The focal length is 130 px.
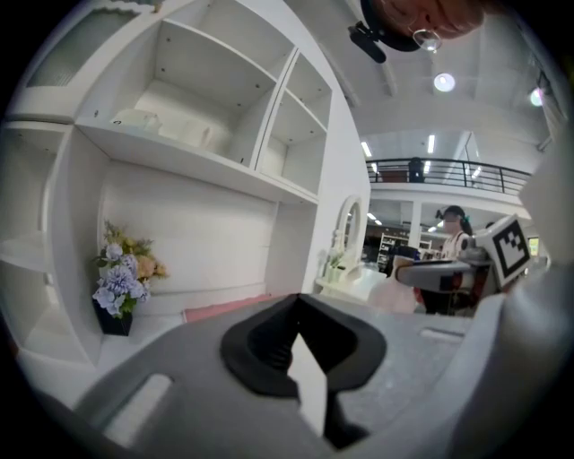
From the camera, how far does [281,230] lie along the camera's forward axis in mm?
635

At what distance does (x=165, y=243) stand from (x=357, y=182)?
1751mm

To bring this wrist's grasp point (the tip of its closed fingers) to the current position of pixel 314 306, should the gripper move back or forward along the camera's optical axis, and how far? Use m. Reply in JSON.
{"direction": "back", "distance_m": 0.026}

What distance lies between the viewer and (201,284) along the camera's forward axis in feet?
1.488

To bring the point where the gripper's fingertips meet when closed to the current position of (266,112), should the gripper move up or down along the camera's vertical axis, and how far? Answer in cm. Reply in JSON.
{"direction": "up", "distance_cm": 36.4}

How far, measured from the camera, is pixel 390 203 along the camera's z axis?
10.863 ft

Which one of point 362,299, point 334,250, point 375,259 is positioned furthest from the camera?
point 375,259

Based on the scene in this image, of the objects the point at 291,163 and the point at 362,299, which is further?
the point at 362,299

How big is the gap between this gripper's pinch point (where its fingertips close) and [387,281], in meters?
0.143

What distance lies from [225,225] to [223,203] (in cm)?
8.5

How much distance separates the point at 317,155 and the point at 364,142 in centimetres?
453.6

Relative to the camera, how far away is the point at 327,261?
3.843 ft

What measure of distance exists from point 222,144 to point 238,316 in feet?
1.852

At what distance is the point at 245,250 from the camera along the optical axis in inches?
23.09

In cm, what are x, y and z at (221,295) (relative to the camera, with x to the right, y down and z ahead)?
(-29.5, 28.1, 50.3)

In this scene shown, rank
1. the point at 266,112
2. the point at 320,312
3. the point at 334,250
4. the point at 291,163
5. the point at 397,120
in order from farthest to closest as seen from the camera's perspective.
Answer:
the point at 397,120 > the point at 334,250 > the point at 291,163 > the point at 266,112 > the point at 320,312

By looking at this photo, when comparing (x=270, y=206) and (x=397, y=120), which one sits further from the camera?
(x=397, y=120)

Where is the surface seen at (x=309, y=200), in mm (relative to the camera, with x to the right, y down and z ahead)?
(67, -102, 470)

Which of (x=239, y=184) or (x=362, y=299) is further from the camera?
(x=362, y=299)

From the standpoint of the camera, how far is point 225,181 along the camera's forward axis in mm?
389

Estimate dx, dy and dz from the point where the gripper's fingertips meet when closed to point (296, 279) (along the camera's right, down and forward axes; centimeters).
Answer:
(1.5, 15.5, 43.3)

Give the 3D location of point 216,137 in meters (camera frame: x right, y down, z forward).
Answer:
(-0.274, -0.340, 0.408)

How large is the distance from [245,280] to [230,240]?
0.690ft

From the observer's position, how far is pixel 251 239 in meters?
0.603

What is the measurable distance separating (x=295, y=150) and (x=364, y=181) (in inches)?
59.81

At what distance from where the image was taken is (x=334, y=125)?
0.960 meters

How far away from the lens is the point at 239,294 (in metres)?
0.565
